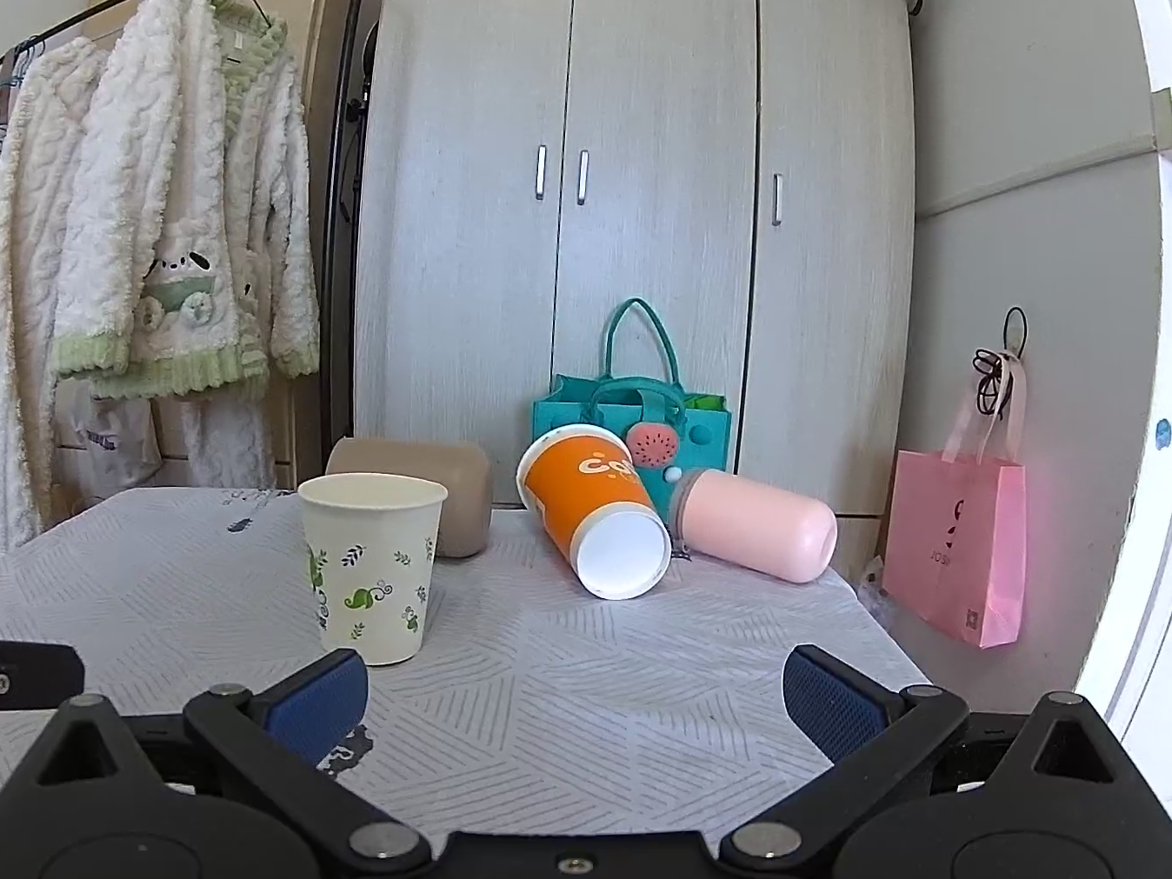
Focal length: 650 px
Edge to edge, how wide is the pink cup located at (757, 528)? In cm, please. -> 6.0 cm
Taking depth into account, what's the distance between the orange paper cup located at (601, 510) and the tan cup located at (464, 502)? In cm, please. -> 8.9 cm
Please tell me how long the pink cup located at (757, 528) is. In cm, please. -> 12.2 cm
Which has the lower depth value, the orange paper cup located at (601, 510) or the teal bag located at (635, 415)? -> The orange paper cup
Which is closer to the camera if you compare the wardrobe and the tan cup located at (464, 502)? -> The tan cup
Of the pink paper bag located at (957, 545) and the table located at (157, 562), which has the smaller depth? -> The table
